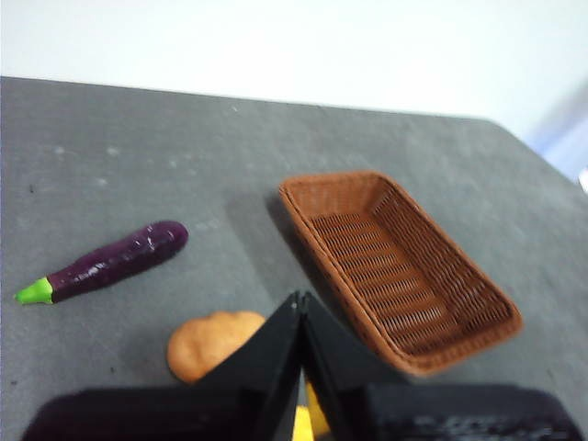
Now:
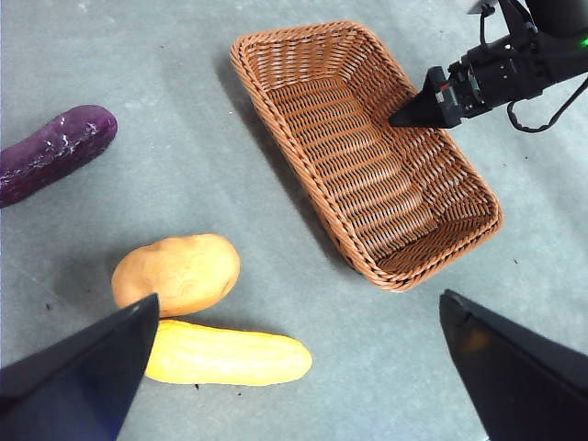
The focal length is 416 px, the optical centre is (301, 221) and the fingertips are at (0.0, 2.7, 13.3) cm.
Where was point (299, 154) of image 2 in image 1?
[335, 264]
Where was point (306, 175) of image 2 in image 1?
[340, 281]
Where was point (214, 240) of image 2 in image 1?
[254, 315]
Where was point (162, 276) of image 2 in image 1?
[209, 339]
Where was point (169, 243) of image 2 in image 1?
[218, 314]
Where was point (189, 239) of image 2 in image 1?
[234, 313]
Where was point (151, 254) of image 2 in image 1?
[202, 322]
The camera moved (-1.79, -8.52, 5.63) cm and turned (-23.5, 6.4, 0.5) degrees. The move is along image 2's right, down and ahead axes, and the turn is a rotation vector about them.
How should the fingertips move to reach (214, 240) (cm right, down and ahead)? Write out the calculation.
Match in image 1: (254, 315)
Lens distortion: small
Without the rotation = (254, 315) rotated by (23.5, -6.4, -0.5) degrees = (206, 142)
Shift in y = 142 − 240 = -98 px
Pixels from centre = 142 − 221 = -79 px
Depth = (focal length × move down − pixels from centre × move ahead) ÷ shift = (416 × (-8.52) − (-79) × 5.63) ÷ (-98) = (-3544.32 − (-444.77)) ÷ (-98) = -3099.55 ÷ (-98) = 31.6 cm
Right of the camera = (x − centre x) × depth ÷ focal length = (214 − 301) × 31.6 ÷ 416 = -6.6 cm
Down from the camera = (y − centre y) × depth ÷ focal length = (240 − 221) × 31.6 ÷ 416 = 1.4 cm
Offset = (right, down, depth) − fingertips = (-6.6, 1.4, 31.6) − (0.0, 2.7, 13.3) = (-6.6, -1.3, 18.3) cm
Would closing now pinch that exact spot? no
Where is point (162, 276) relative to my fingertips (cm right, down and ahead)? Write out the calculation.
Match in image 1: (209, 339)
Lens distortion: small
Without the rotation = (209, 339) rotated by (23.5, -6.4, -0.5) degrees = (162, 167)
Shift in y = 167 − 276 = -109 px
Pixels from centre = 167 − 221 = -54 px
Depth = (focal length × move down − pixels from centre × move ahead) ÷ shift = (416 × (-8.52) − (-54) × 5.63) ÷ (-109) = (-3544.32 − (-304.02)) ÷ (-109) = -3240.3 ÷ (-109) = 29.7 cm
Right of the camera = (x − centre x) × depth ÷ focal length = (162 − 301) × 29.7 ÷ 416 = -9.9 cm
Down from the camera = (y − centre y) × depth ÷ focal length = (276 − 221) × 29.7 ÷ 416 = 3.9 cm
Offset = (right, down, depth) − fingertips = (-9.9, 3.9, 29.7) − (0.0, 2.7, 13.3) = (-9.9, 1.2, 16.4) cm
Would closing now pinch that exact spot? no
